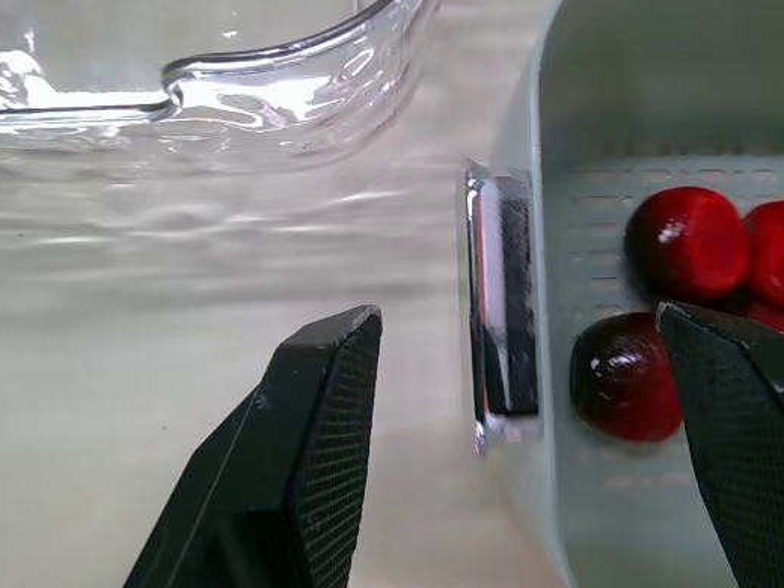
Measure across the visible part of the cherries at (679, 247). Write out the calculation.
Actual size ~ 3.0 cm
Opposite edges: (630, 257), (747, 234)
Apparent size = sqrt((747 - 630)**2 + (257 - 234)**2) = 119 px
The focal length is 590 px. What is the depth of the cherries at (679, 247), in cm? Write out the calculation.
Depth = focal length * actual size / apparent size = 590 * 3.0 / 119 = 14.9 cm
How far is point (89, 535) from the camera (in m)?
0.138
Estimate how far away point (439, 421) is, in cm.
15.1
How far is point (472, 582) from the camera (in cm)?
14.6
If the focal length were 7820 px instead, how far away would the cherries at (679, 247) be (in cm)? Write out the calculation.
Depth = focal length * actual size / apparent size = 7820 * 3.0 / 119 = 197.1 cm
